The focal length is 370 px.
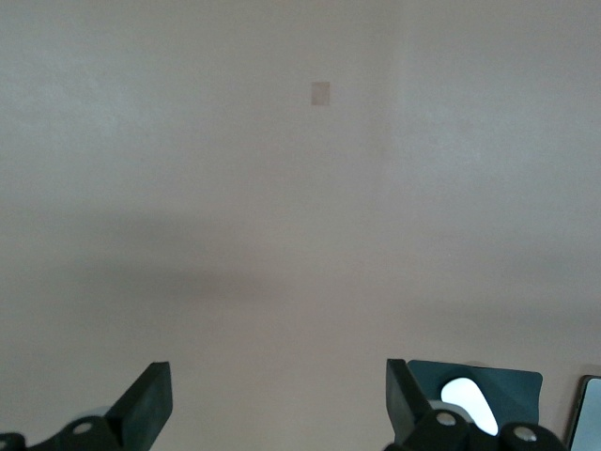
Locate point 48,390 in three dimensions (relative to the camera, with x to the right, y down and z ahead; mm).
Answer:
(-379, 239, 536)

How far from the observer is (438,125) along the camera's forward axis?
1.570ft

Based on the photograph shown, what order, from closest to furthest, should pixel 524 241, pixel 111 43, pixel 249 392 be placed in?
pixel 111 43 < pixel 524 241 < pixel 249 392

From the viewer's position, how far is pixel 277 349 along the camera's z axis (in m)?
0.527

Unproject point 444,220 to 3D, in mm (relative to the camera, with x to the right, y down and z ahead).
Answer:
(194, -13, 498)

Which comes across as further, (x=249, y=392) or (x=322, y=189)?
(x=249, y=392)

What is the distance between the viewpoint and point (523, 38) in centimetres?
46.2

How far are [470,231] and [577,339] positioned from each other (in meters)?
0.232

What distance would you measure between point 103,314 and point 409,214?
455 mm

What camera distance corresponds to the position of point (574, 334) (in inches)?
20.60

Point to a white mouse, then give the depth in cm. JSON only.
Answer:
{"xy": [467, 398], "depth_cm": 51.9}

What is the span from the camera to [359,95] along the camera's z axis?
1.551ft

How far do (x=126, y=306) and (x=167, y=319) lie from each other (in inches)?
2.41

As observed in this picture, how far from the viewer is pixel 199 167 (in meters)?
0.486

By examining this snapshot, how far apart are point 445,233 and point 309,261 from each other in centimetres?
19.2

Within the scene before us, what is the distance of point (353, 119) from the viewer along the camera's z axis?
478 mm

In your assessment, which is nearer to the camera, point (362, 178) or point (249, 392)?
point (362, 178)

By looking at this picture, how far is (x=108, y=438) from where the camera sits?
0.099 meters
